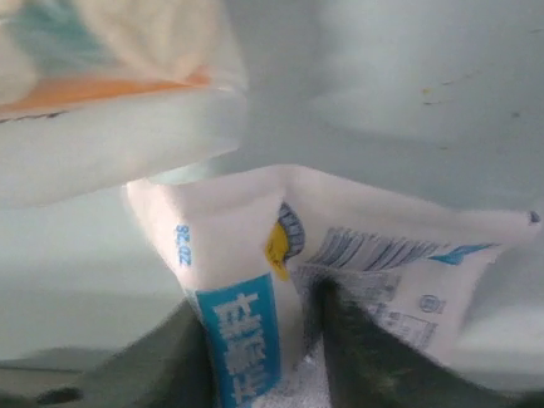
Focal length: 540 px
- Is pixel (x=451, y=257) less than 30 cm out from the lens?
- Yes.
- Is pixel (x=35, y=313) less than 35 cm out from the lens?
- Yes.
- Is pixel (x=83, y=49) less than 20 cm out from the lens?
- Yes.
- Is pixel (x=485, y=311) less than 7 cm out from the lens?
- No.
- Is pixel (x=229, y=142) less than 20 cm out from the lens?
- Yes.
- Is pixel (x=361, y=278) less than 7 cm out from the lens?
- No.
